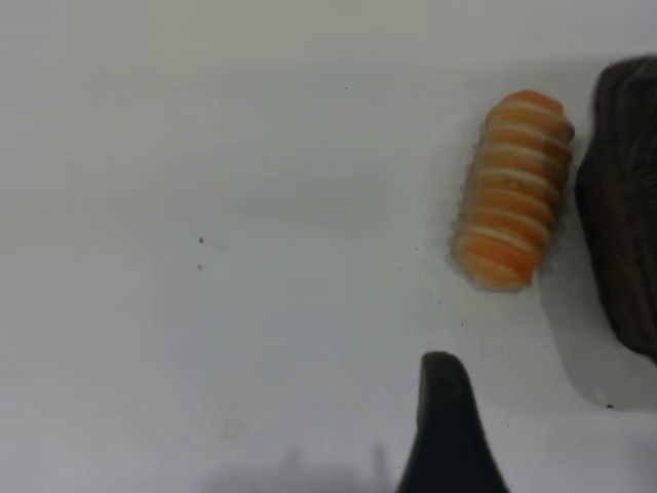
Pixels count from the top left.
**Question:** Find which of the spot at pixel (x=273, y=106) and the spot at pixel (x=616, y=459) lies farther from the camera.
**Answer:** The spot at pixel (x=273, y=106)

**Question:** What is the direct line distance between the spot at pixel (x=616, y=459) and the small ridged orange bun at pixel (x=511, y=189)? Roughly is fine.
**Answer:** About 18 centimetres

**Question:** Would you say the small ridged orange bun at pixel (x=511, y=189) is behind the spot at pixel (x=95, y=72), depth-wise, from the camera's view? (yes/no)
**Answer:** No

